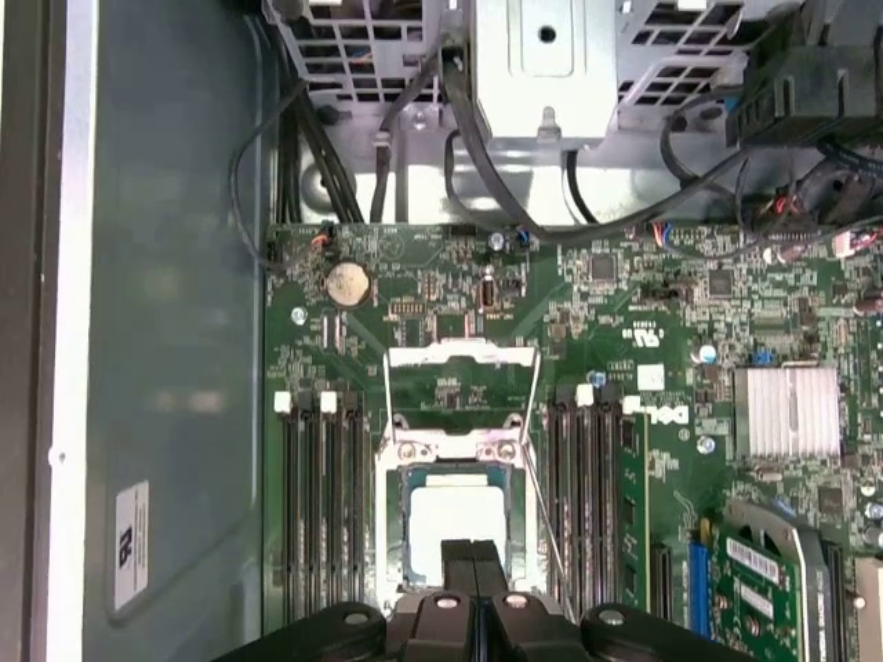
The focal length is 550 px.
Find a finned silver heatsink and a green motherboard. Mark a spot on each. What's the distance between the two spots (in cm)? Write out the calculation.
Finned silver heatsink: pixel (787, 406), depth ≈ 25.5 cm
Green motherboard: pixel (685, 406), depth ≈ 26.3 cm
Difference in the image plane ≈ 4.5 cm
Depth difference = 26.3 - 25.5 = 0.8 cm
Straight-line distance = √(difference in the image plane² + depth difference²) = √(4.5² + 0.8²) = 4.6 cm
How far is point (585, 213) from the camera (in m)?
0.268
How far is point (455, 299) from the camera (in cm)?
26.3
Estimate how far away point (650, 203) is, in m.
0.280
